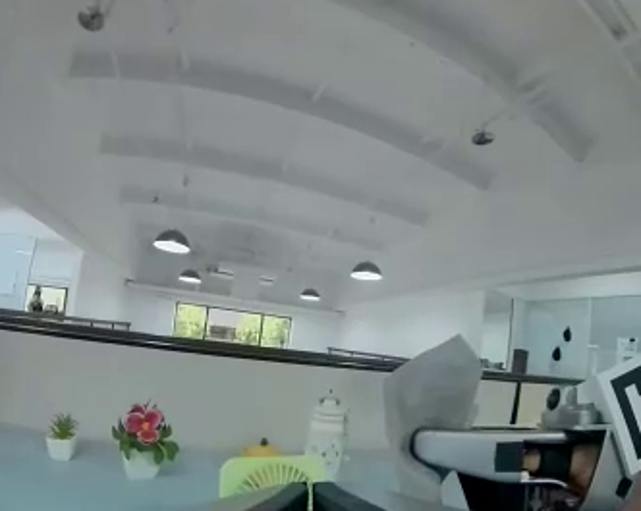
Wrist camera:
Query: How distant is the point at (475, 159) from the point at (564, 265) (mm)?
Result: 1829 mm
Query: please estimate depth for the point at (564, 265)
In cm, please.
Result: 338.5 cm
